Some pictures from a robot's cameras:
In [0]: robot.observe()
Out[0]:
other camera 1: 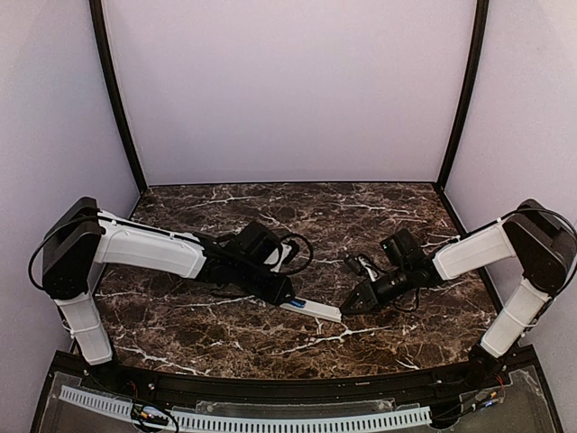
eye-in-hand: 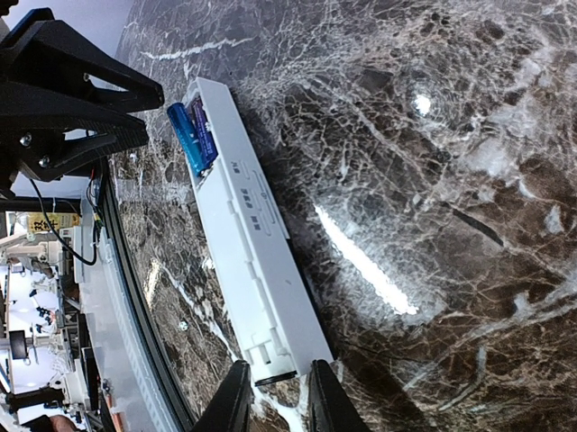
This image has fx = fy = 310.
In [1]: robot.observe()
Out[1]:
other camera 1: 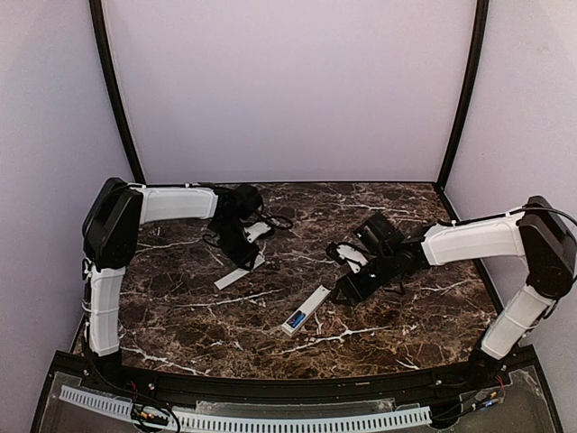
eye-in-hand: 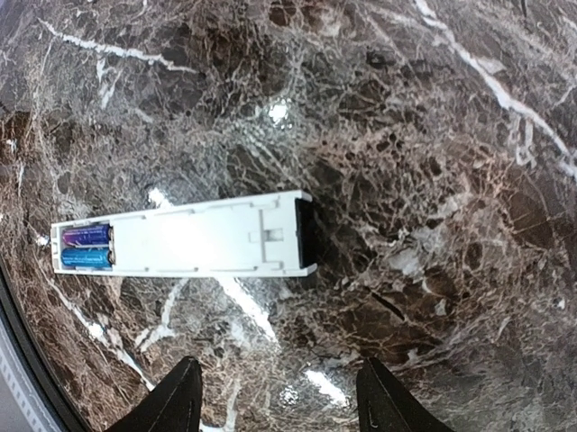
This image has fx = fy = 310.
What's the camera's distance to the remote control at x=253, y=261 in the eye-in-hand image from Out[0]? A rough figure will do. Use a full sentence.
The range from the camera to the remote control at x=253, y=261 in the eye-in-hand image from Out[0] is 109 mm.
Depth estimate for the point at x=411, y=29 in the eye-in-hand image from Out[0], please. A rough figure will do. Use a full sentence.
The estimated depth of the point at x=411, y=29 in the eye-in-hand image from Out[0] from the camera is 85 mm.
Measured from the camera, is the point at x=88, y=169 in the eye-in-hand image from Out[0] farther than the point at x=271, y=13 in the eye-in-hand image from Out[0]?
Yep.
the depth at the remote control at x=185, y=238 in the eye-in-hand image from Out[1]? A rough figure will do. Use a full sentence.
The depth at the remote control at x=185, y=238 in the eye-in-hand image from Out[1] is 116 mm.
